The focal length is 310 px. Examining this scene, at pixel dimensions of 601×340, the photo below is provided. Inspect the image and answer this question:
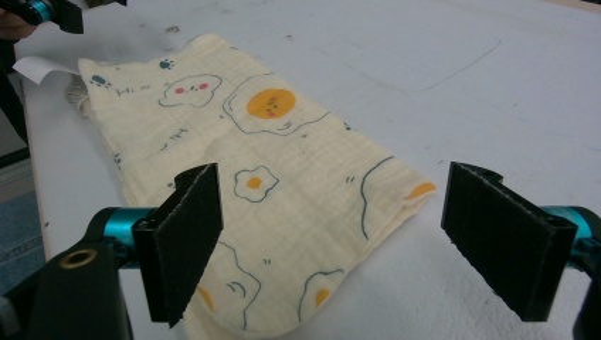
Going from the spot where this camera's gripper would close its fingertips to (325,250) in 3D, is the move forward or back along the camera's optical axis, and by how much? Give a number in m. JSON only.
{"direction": "forward", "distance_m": 0.041}

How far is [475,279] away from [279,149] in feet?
0.44

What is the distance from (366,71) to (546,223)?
0.23 meters

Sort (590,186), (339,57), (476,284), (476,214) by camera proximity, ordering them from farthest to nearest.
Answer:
(339,57)
(590,186)
(476,284)
(476,214)

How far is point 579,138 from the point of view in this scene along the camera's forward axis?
201 mm

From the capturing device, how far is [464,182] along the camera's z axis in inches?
3.60

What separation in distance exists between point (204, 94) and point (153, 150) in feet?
0.23

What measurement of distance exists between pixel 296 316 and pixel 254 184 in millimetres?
87

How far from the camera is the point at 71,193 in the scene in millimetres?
212

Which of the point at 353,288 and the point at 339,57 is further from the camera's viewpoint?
the point at 339,57

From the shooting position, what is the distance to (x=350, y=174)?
183 mm

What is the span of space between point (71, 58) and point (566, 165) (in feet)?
1.57

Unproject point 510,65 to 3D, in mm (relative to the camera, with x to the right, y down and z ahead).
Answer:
(182, -89, 263)

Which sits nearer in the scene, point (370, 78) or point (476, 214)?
point (476, 214)

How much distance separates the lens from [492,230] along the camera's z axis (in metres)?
0.08

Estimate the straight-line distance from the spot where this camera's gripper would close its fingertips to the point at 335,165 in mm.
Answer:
80

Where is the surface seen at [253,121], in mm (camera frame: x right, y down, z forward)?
(-35, -36, 231)

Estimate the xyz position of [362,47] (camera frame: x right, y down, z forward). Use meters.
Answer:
(0.062, -0.122, 0.306)

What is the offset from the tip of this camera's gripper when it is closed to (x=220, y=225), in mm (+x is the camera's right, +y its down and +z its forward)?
(-36, 13, -7)

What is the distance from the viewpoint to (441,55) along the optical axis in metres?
0.28

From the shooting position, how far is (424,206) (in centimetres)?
17.7

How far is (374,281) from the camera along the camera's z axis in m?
0.15

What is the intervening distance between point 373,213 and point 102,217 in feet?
0.40

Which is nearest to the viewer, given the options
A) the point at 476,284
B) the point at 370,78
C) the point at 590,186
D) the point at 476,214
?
the point at 476,214

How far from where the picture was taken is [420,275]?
0.494 ft

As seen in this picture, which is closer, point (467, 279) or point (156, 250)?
point (156, 250)

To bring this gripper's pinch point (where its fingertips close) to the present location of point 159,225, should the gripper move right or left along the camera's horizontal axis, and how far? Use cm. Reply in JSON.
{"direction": "left", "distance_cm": 4.0}
